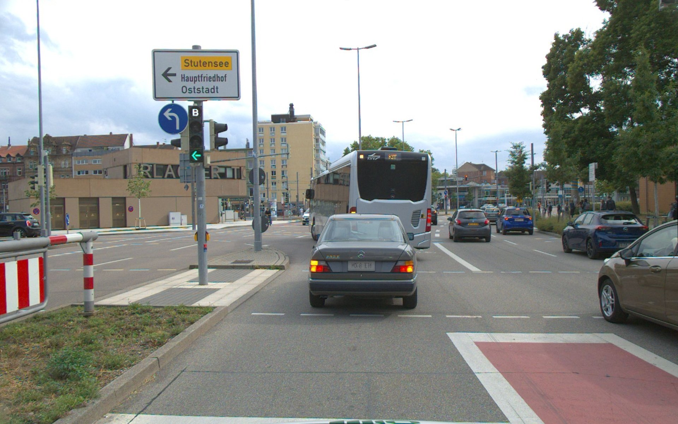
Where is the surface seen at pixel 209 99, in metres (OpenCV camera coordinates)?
(-2.69, -2.07, 11.36)

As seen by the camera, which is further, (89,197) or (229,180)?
(229,180)

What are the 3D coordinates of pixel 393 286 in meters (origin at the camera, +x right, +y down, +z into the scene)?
(0.67, 1.01, 7.76)

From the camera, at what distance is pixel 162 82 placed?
442 inches

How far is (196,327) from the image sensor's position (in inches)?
277

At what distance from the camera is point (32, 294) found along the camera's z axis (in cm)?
627

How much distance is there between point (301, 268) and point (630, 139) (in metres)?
12.8

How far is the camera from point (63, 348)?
19.6 ft

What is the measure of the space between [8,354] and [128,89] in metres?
6.52

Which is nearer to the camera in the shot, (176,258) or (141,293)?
(141,293)

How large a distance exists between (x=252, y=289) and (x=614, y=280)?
6400mm

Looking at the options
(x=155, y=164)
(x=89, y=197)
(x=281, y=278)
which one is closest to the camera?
(x=281, y=278)

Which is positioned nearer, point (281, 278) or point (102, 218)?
point (281, 278)

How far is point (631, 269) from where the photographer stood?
7402mm

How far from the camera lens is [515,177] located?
164 feet

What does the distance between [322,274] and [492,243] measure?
59.5 feet

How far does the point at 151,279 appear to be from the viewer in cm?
1275

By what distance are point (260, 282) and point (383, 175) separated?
19.7 feet

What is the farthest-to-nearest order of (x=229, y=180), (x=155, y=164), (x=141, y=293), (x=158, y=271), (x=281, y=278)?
1. (x=229, y=180)
2. (x=155, y=164)
3. (x=158, y=271)
4. (x=281, y=278)
5. (x=141, y=293)

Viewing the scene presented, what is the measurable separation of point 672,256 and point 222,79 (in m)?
8.36

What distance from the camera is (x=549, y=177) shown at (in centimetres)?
3189

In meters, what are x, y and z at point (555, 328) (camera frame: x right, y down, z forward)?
(2.73, 1.48, 7.36)

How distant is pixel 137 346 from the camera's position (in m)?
6.13
